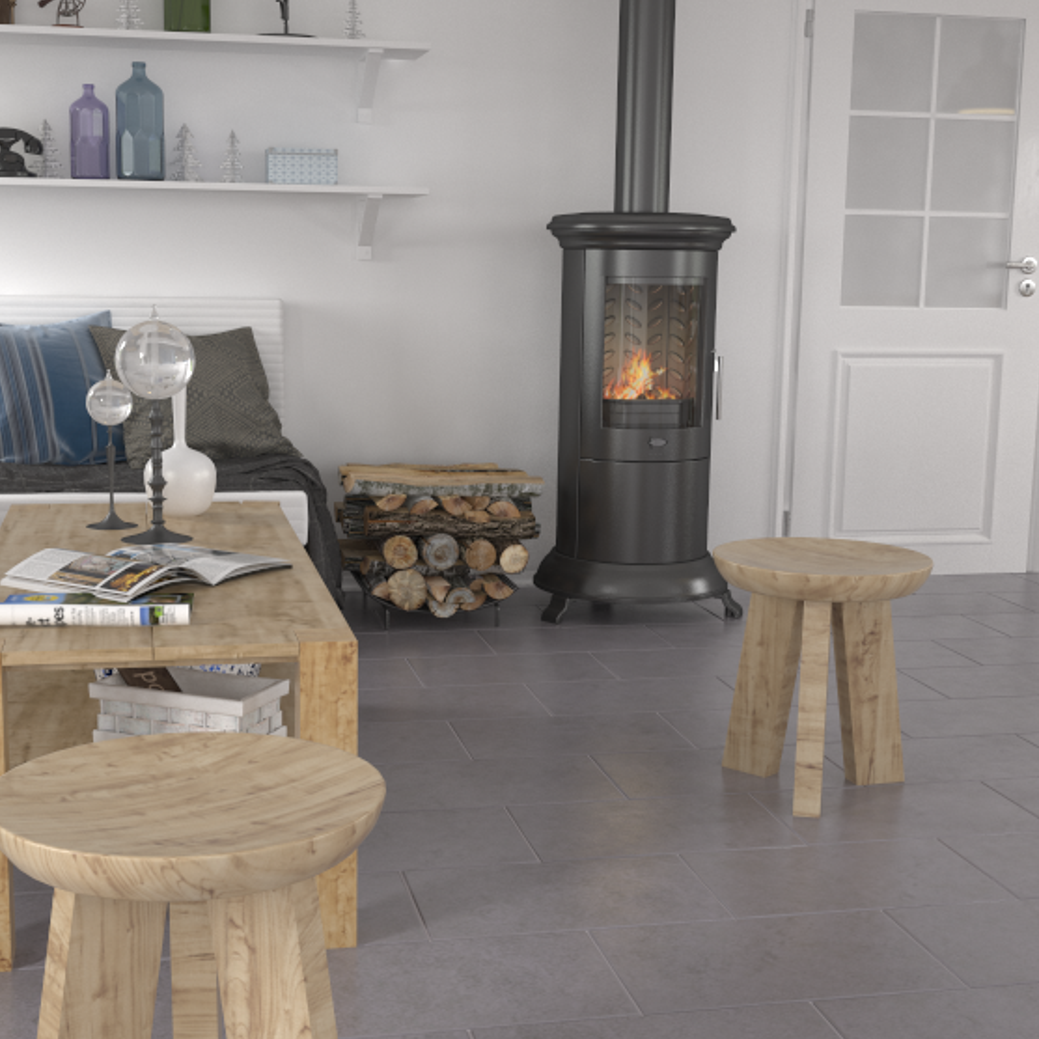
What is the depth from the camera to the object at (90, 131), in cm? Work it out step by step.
Edge pixels: (90, 83), (90, 178)
Actual span across the view ≈ 27.2 cm
Span in the image = 178 - 83 = 95 px
Focal length ≈ 1650 px
Distance = focal length × actual span / span in the image = 1650 × 27.2 / 95 = 472.4 cm
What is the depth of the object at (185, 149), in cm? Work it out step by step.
Edge pixels: (184, 123), (183, 181)
Actual span across the view ≈ 17.0 cm
Span in the image = √((184 - 183)² + (181 - 123)²) = 58 px
Distance = focal length × actual span / span in the image = 1650 × 17.0 / 58 = 483.6 cm
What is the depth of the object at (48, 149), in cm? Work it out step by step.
Edge pixels: (49, 121), (47, 179)
Actual span across the view ≈ 16.6 cm
Span in the image = √((49 - 47)² + (179 - 121)²) = 58 px
Distance = focal length × actual span / span in the image = 1650 × 16.6 / 58 = 472.2 cm
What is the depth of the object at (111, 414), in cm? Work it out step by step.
Edge pixels: (108, 372), (112, 531)
Actual span across the view ≈ 33.3 cm
Span in the image = √((112 - 108)² + (531 - 372)²) = 159 px
Distance = focal length × actual span / span in the image = 1650 × 33.3 / 159 = 345.6 cm
